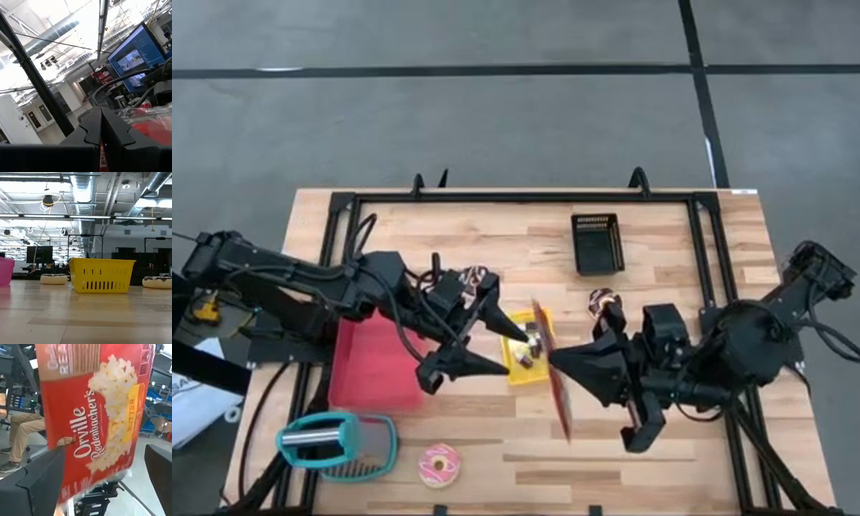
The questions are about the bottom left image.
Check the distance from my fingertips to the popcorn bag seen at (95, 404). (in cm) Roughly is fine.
That's about 3 centimetres.
